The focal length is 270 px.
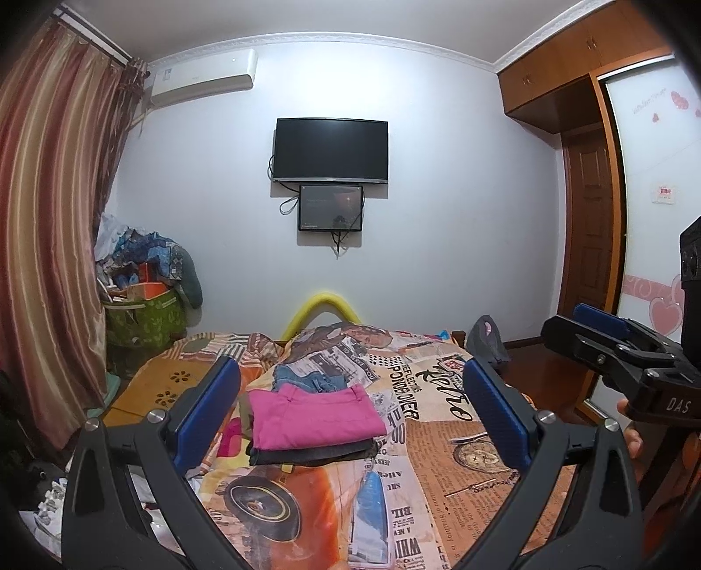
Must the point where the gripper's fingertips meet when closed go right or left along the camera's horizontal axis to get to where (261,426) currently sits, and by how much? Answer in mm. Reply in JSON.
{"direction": "left", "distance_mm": 178}

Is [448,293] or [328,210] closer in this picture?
[328,210]

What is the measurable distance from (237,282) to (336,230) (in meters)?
0.741

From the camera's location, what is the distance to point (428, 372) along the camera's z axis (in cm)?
78.6

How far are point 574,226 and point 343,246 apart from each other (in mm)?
2015

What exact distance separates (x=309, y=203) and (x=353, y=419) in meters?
1.352

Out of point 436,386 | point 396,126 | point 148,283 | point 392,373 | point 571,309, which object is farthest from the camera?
point 571,309

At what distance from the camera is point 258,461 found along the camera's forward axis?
1.396ft

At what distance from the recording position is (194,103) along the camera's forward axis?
4.590 feet

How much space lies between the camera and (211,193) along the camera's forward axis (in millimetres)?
1554

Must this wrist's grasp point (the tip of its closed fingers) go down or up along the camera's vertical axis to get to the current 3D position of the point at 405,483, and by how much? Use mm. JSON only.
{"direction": "down", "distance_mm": 298}

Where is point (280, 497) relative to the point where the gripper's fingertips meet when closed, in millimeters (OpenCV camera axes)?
(-119, 321, 199)

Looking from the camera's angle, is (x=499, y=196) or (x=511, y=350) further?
(x=511, y=350)

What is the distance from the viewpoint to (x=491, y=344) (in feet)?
5.504

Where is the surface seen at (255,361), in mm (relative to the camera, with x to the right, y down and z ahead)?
(-407, 332, 1053)

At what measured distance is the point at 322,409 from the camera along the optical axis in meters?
0.517

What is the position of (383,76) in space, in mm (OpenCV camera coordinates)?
(225, -1489, 1519)

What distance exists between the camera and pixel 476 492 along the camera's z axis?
11.67 inches

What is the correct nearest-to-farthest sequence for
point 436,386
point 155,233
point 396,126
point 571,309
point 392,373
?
point 436,386 < point 392,373 < point 155,233 < point 396,126 < point 571,309

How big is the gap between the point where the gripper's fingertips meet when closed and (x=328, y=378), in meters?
0.619

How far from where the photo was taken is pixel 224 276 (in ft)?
5.465

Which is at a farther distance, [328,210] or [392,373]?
[328,210]

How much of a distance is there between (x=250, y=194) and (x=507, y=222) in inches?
74.91

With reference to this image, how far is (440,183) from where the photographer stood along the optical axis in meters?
1.722

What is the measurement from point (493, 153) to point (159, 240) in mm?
2459

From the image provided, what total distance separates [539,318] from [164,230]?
3.221 metres

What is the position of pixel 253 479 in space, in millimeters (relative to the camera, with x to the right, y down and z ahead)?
(-176, 351, 363)
